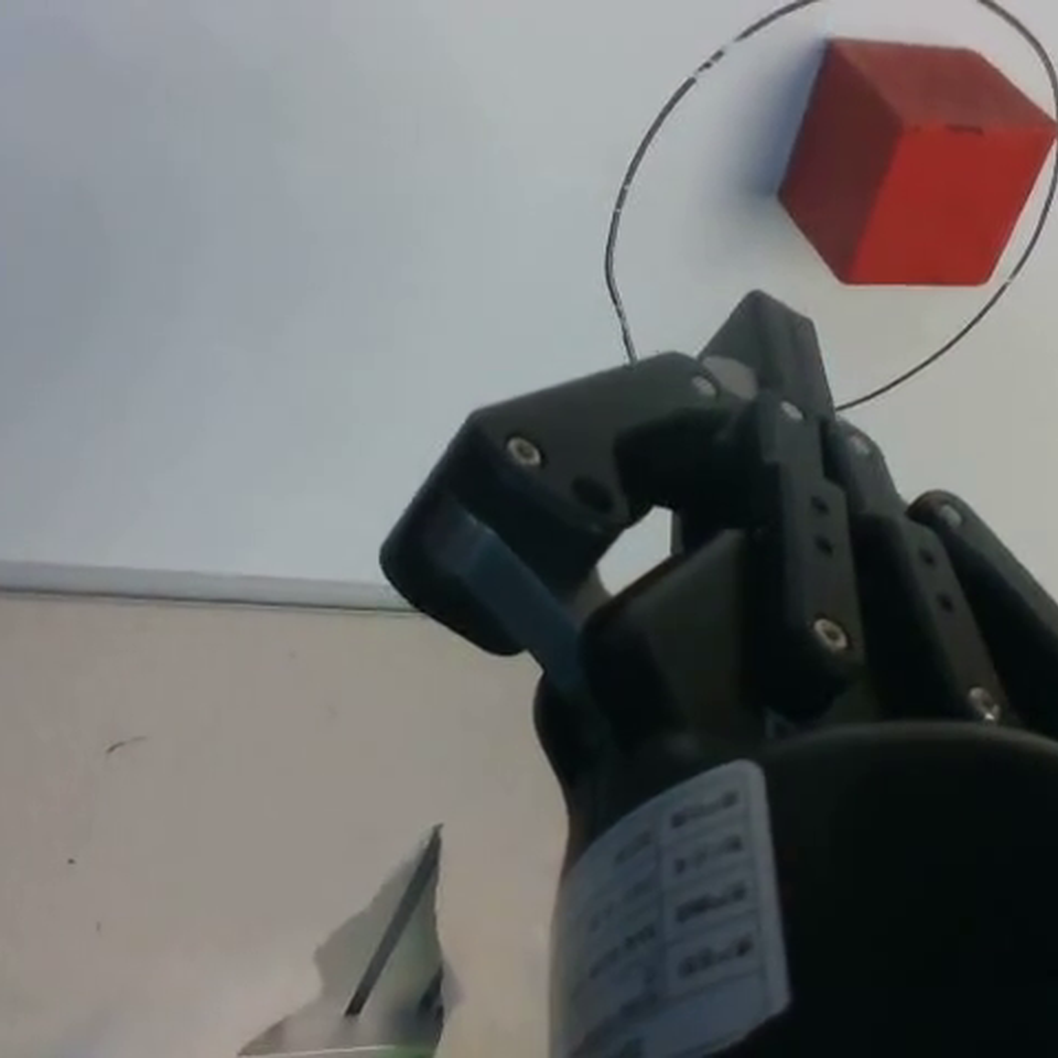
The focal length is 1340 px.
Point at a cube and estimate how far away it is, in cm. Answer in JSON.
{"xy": [920, 155], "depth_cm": 36.2}
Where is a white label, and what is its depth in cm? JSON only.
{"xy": [668, 937], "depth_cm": 11.2}
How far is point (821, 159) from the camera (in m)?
0.40
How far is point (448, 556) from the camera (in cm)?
16.2
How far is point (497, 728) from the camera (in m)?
0.59
